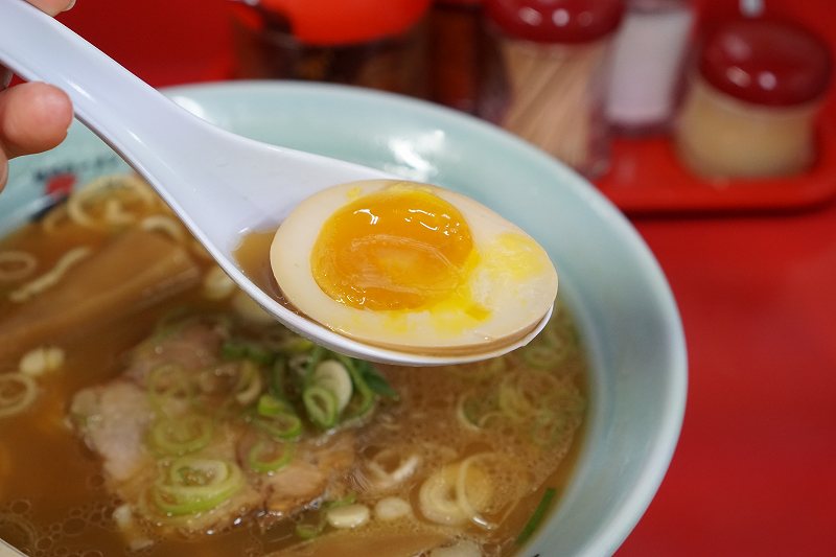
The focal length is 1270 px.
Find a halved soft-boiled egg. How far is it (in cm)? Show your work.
Position in the image: (412, 268)
Edge pixels: (274, 242), (556, 295)
Size in the image = sqrt((556 - 274)^2 + (295 - 242)^2) = 287 px
True size ≈ 5.4 cm
Depth = focal length * true size / size in the image = 1270 * 5.4 / 287 = 23.9 cm
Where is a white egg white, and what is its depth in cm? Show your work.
Position in the image: (439, 324)
Edge pixels: (270, 257), (554, 299)
Size in the image = sqrt((554 - 270)^2 + (299 - 257)^2) = 287 px
True size ≈ 5.4 cm
Depth = focal length * true size / size in the image = 1270 * 5.4 / 287 = 23.9 cm
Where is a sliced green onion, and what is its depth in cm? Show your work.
Position in the image: (196, 485)
Edge pixels: (152, 499), (241, 472)
Size in the image = sqrt((241 - 152)^2 + (499 - 472)^2) = 93 px
True size ≈ 1.9 cm
Depth = focal length * true size / size in the image = 1270 * 1.9 / 93 = 25.9 cm
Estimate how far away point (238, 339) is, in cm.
28.8
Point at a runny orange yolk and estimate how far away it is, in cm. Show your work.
Position in the image: (392, 251)
Edge pixels: (310, 263), (471, 238)
Size in the image = sqrt((471 - 310)^2 + (263 - 238)^2) = 163 px
True size ≈ 3.1 cm
Depth = focal length * true size / size in the image = 1270 * 3.1 / 163 = 24.2 cm
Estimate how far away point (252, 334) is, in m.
0.290
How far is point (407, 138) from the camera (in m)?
0.319
